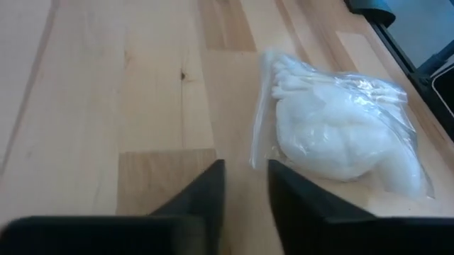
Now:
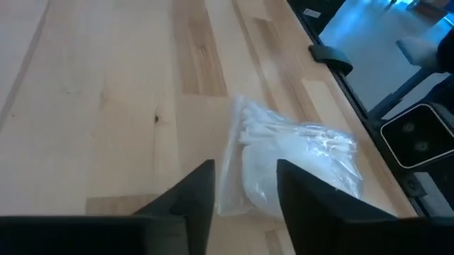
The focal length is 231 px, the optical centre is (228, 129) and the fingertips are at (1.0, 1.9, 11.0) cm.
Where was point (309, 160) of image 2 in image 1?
[354, 109]
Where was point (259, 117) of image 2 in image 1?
[292, 70]
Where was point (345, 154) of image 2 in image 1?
[393, 106]
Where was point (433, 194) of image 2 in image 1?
out of view
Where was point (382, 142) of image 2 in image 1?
[433, 95]
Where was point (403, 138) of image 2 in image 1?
out of view
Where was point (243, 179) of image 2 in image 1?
[278, 134]
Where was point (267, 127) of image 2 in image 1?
[303, 79]
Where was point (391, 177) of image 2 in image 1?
[444, 133]
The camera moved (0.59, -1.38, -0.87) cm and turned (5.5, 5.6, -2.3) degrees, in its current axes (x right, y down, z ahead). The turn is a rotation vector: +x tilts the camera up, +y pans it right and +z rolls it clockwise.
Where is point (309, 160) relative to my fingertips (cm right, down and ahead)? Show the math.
Same point in image 1: (354, 109)
Lens distortion: small
Without the rotation = (354, 109) rotated by (-5.5, -5.6, 2.3) degrees = (326, 136)
Parallax in y = 136 - 160 = -24 px
Pixels from centre = 136 - 129 = 7 px
Depth = (focal length · move down - pixels from centre · move ahead) / parallax = (231 · (-1.38) - 7 · (-0.87)) / (-24) = (-318.78 - (-6.09)) / (-24) = -312.69 / (-24) = 13.0 cm
Right of the camera = (x - centre x) · depth / focal length = (309 - 228) · 13.0 / 231 = 4.6 cm
Down from the camera = (y - centre y) · depth / focal length = (160 - 129) · 13.0 / 231 = 1.7 cm
From the fingertips = (right, down, depth) - fingertips = (4.6, 1.7, 13.0) - (1.0, 1.9, 11.0) = (3.6, -0.2, 2.0) cm
Would the fingertips close on that exact spot? no
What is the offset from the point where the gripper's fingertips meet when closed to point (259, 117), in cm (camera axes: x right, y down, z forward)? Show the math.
Same point in image 1: (292, 70)
Lens distortion: small
Without the rotation = (292, 70) rotated by (-5.5, -5.6, 2.3) degrees = (269, 96)
Parallax in y = 96 - 117 = -21 px
Pixels from centre = 96 - 129 = -33 px
Depth = (focal length · move down - pixels from centre · move ahead) / parallax = (231 · (-1.38) - (-33) · (-0.87)) / (-21) = (-318.78 - 28.71) / (-21) = -347.49 / (-21) = 16.5 cm
Right of the camera = (x - centre x) · depth / focal length = (259 - 228) · 16.5 / 231 = 2.2 cm
Down from the camera = (y - centre y) · depth / focal length = (117 - 129) · 16.5 / 231 = -0.9 cm
From the fingertips = (right, down, depth) - fingertips = (2.2, -0.9, 16.5) - (1.0, 1.9, 11.0) = (1.2, -2.8, 5.5) cm
Would the fingertips close on that exact spot? no
